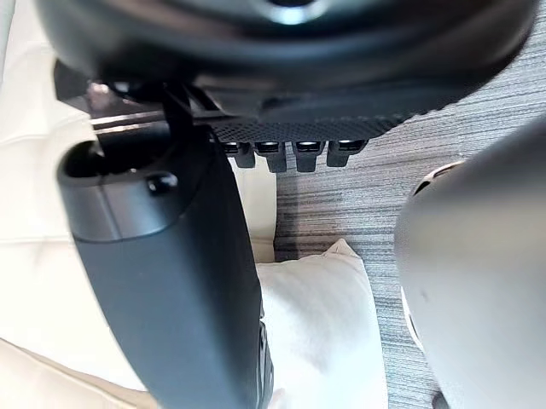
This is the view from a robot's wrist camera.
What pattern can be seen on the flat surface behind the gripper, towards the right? Fine, uneven streaky lines
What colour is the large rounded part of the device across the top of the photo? It is black.
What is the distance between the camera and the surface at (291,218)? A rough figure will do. Estimated at 67cm.
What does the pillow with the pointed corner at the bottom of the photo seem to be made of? It seems to be made of soft fabric.
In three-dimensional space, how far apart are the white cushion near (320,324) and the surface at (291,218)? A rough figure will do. About 37cm.
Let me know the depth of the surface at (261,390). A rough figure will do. Looks like 8cm.
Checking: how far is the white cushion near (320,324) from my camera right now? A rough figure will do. About 32cm from the camera.
